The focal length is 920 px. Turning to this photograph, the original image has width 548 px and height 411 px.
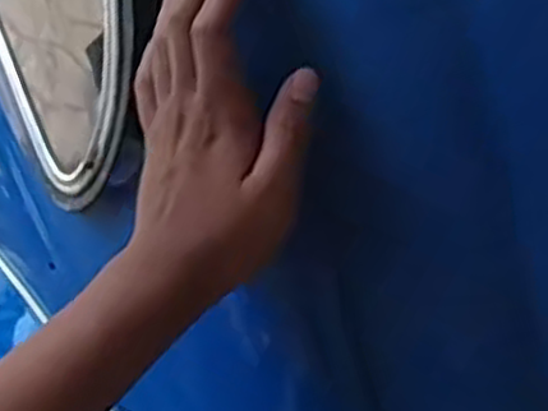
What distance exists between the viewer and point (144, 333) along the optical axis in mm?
409

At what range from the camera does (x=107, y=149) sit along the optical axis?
1.805 feet

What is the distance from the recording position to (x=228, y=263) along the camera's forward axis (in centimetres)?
41.6

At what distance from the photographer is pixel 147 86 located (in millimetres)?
461

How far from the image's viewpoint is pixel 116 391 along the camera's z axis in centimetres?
40.6

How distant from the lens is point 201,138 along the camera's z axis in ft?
1.392

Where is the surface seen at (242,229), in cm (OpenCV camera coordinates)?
(-1.5, 1.1, 41.2)

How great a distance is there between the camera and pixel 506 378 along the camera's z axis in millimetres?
485

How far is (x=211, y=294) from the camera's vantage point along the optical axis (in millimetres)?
422

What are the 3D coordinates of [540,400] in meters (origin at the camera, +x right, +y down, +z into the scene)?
(0.126, 0.096, 0.477)

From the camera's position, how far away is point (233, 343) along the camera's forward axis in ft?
2.183
